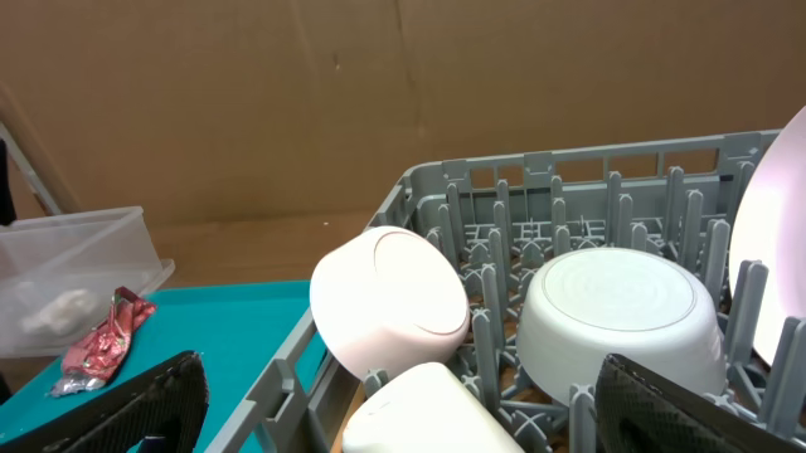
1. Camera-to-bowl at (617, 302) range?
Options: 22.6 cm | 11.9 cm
22.6 cm
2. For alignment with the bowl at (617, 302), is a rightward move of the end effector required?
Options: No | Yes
Yes
